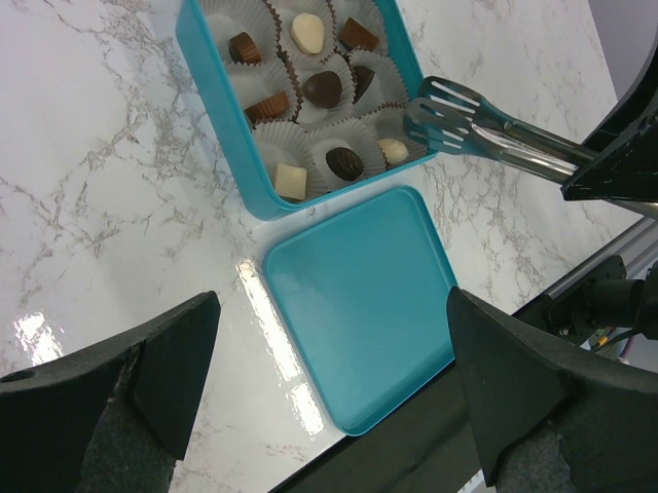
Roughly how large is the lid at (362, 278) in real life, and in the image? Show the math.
Physical size ≈ 18.8 cm
Edges: (333, 217), (414, 390)
Apparent size = sqrt((414 - 333)^2 + (390 - 217)^2) = 191 px
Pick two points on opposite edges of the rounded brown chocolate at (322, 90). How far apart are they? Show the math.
Physical size ≈ 3.0 cm
Edges: (322, 72), (322, 107)
Apparent size = 107 - 72 = 35 px
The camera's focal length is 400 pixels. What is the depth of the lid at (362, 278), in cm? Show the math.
Depth = focal length * physical size / apparent size = 400 * 18.8 / 191 = 39.4 cm
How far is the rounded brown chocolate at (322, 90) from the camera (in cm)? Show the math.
Depth = focal length * physical size / apparent size = 400 * 3.0 / 35 = 34.3 cm
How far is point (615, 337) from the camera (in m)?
0.566
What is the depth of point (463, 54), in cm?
48.0
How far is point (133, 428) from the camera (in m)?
0.087
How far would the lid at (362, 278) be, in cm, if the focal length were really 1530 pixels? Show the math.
Depth = focal length * physical size / apparent size = 1530 * 18.8 / 191 = 150.6 cm
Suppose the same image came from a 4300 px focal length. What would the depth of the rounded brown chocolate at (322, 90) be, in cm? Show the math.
Depth = focal length * physical size / apparent size = 4300 * 3.0 / 35 = 368.6 cm
